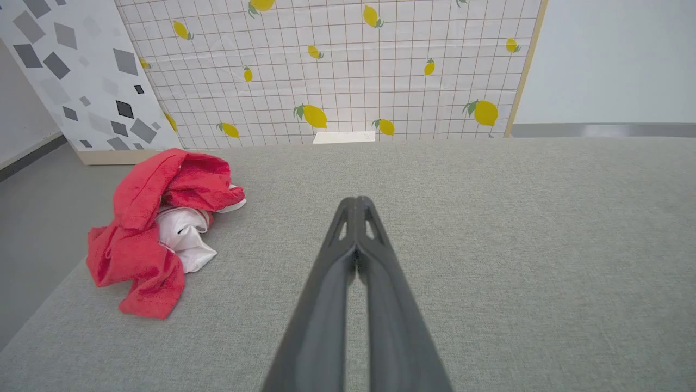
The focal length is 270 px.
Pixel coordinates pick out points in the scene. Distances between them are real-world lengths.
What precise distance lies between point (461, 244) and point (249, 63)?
2.848 ft

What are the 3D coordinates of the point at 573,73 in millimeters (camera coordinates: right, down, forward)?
(839, -420, 945)

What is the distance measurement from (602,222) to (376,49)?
2.386 ft

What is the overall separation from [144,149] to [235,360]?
122.9cm

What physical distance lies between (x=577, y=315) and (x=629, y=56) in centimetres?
122.3

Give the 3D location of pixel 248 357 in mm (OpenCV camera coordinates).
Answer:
(-74, 129, 197)

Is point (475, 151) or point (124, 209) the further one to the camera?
point (475, 151)

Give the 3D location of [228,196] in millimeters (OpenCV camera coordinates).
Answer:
(-124, 10, 277)

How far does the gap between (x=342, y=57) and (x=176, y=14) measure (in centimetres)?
52.1

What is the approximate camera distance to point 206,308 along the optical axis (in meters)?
0.229

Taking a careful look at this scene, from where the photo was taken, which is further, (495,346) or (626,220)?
(626,220)

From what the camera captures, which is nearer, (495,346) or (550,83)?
(495,346)

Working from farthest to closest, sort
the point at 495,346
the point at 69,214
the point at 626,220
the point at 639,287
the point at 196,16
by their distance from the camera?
1. the point at 69,214
2. the point at 196,16
3. the point at 626,220
4. the point at 639,287
5. the point at 495,346

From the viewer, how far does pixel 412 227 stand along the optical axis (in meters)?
0.279

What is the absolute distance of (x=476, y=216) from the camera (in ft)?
0.932

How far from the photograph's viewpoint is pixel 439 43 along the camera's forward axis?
0.780 m

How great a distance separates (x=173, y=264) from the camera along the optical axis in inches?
9.47

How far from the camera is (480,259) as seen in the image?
24.1 cm

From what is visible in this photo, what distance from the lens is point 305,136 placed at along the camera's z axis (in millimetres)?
1009

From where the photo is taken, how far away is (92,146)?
112.2cm

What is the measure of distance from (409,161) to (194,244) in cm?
29.1

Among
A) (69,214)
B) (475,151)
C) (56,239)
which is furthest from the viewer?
(69,214)

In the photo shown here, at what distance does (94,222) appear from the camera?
908 millimetres
